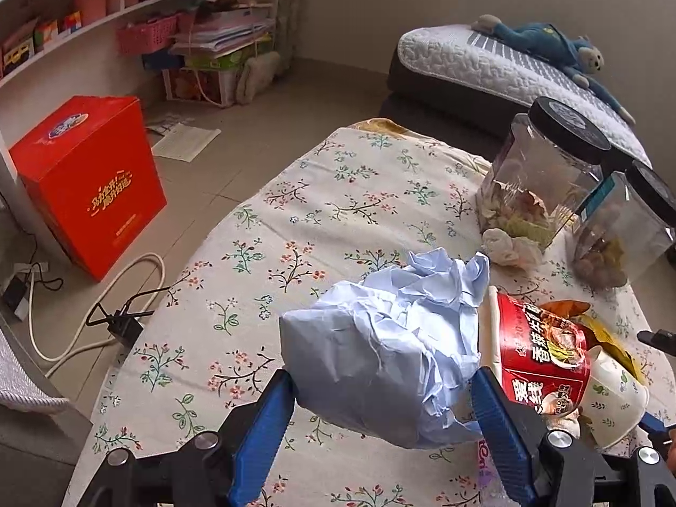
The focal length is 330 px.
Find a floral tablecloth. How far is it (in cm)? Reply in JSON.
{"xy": [310, 218], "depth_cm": 33.0}
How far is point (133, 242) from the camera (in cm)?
56.2
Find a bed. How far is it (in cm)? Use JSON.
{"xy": [502, 63], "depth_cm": 47.0}
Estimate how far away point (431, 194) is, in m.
0.383
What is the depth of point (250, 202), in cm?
33.5
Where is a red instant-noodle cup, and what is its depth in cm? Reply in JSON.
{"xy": [542, 362], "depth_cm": 20.0}
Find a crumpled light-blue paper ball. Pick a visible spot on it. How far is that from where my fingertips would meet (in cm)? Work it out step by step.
Where the fingertips would meet: at (382, 379), depth ≈ 13.1 cm
Crumpled light-blue paper ball: at (390, 346), depth ≈ 9.5 cm
Forward = object depth - fingertip depth = 9.5 - 13.1 = -3.6 cm
Right of the fingertips ≈ 0.2 cm
Down from the fingertips ≈ -1.9 cm
Straight-line distance = √(forward² + right² + down²) = √((-3.6)² + 0.2² + (-1.9)²) = 4.1 cm
